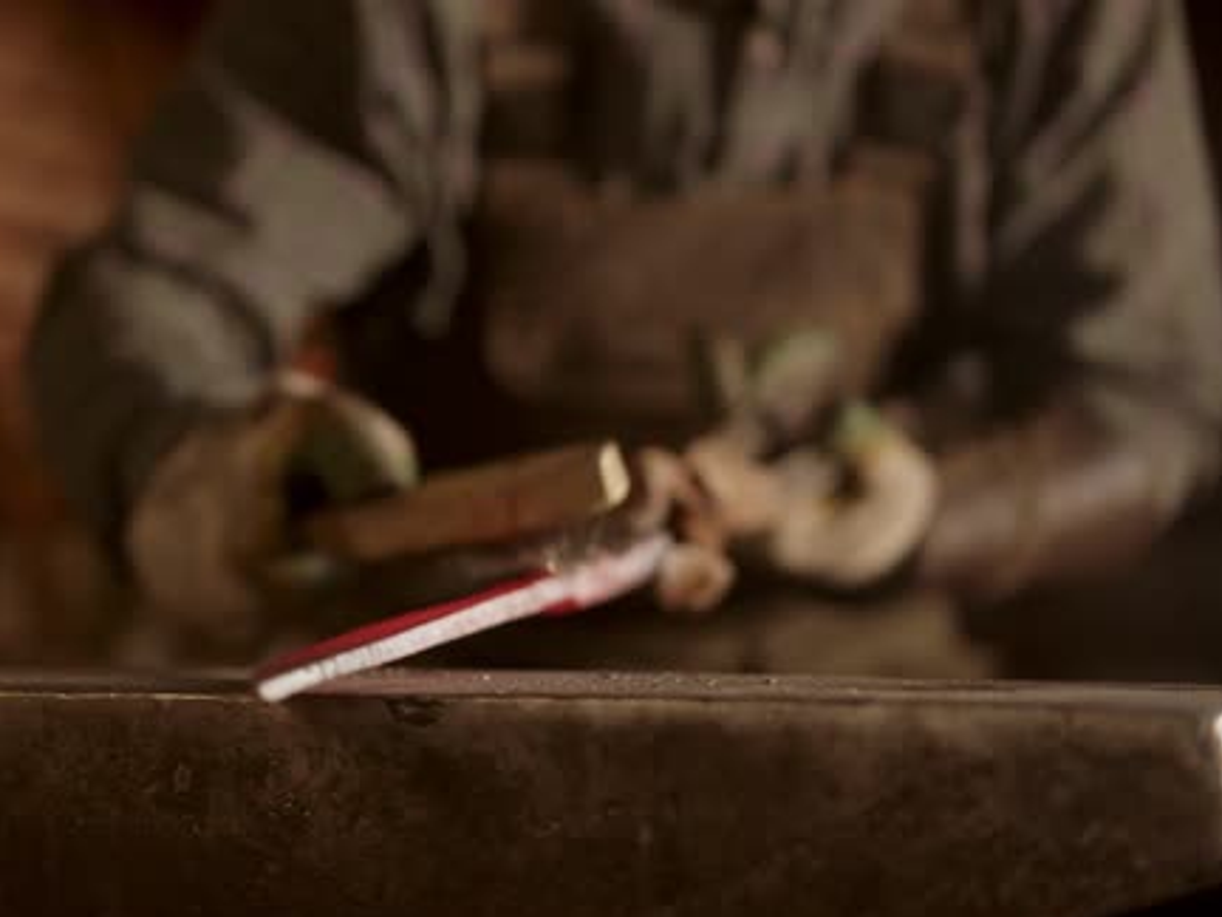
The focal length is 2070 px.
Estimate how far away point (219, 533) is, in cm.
106.0
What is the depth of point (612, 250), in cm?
129.5
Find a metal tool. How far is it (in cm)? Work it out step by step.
Location: (468, 615)
Endpoints: (255, 683), (671, 541)
Span in the image = √((671 - 255)² + (683 - 541)²) = 440 px
Real span ≈ 16.1 cm
Depth = focal length × real span / span in the image = 2070 × 16.1 / 440 = 75.7 cm
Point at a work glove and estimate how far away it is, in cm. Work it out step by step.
Location: (255, 502)
Endpoints: (148, 598), (374, 406)
Span in the image = √((374 - 148)² + (598 - 406)²) = 297 px
Real span ≈ 15.2 cm
Depth = focal length × real span / span in the image = 2070 × 15.2 / 297 = 105.9 cm
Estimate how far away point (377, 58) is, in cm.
127.9
